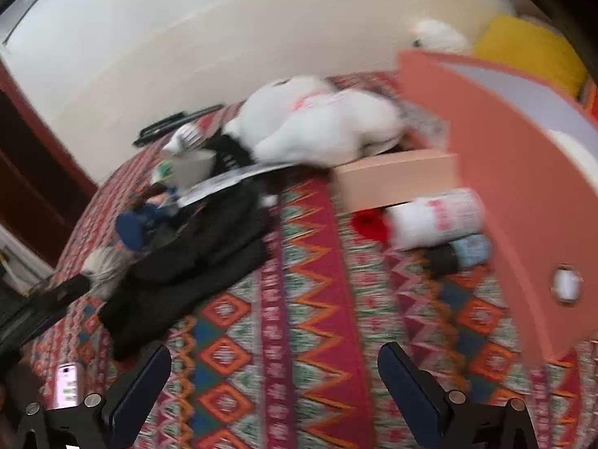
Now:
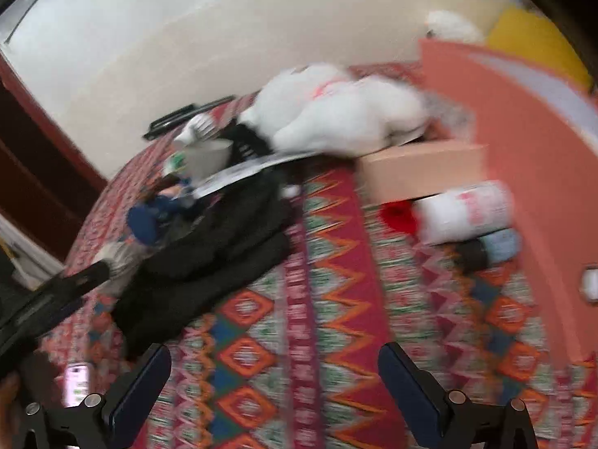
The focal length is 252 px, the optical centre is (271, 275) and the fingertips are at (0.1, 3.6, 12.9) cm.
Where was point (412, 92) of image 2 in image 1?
[388, 103]
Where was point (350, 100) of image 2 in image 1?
[327, 113]
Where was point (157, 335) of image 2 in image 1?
[143, 336]
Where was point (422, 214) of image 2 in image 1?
[392, 222]
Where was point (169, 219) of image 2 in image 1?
[155, 227]
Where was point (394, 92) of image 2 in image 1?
[370, 104]
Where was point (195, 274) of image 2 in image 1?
[178, 278]
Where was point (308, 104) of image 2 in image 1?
[288, 116]
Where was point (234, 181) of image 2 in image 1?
[217, 191]
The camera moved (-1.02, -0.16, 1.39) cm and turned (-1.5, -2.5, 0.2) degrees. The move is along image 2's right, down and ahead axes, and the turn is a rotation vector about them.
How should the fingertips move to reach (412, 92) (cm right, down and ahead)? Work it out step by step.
In image 1: (388, 103)
Lens distortion: too large to triangulate
Depth by eye ≈ 15.1 cm
Right of the camera ≈ 12.3 cm
Down from the camera ≈ -16.1 cm
From the fingertips = (right, down, depth) − fingertips = (12.3, -16.1, 15.1) − (0.1, 3.6, 12.9) = (12.2, -19.7, 2.2) cm
If I closed now, would that point be between the fingertips? no
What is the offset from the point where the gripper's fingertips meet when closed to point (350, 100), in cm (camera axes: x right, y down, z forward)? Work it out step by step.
In image 1: (327, 113)
Lens distortion: too large to triangulate
Depth by eye ≈ 16.8 cm
Right of the camera ≈ 6.6 cm
Down from the camera ≈ -14.8 cm
From the fingertips = (right, down, depth) − fingertips = (6.6, -14.8, 16.8) − (0.1, 3.6, 12.9) = (6.5, -18.4, 3.9) cm
If I closed now, would that point be between the fingertips? no
